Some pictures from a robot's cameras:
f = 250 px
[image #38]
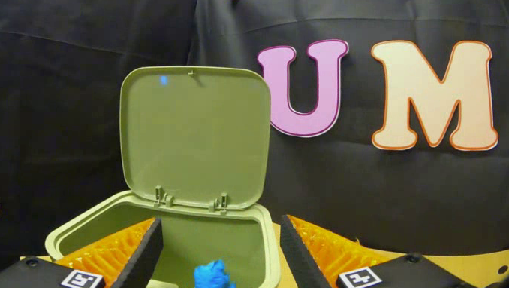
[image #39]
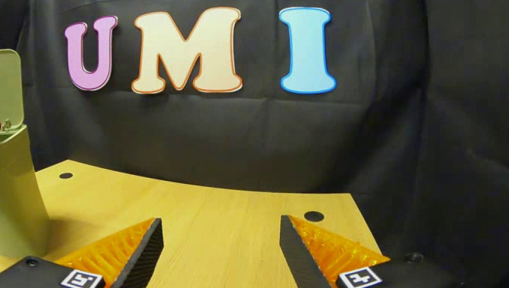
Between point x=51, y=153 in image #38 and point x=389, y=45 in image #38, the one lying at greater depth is point x=51, y=153 in image #38.
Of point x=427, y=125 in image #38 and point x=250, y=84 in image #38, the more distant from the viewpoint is point x=427, y=125 in image #38.
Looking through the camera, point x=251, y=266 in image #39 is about 419 mm away.
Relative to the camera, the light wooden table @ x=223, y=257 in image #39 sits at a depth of 439 mm.
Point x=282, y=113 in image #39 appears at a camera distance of 708 mm.
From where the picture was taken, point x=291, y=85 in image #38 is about 730 mm away.
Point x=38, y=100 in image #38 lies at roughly 561 mm from the camera.
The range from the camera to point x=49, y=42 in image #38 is 539 mm.
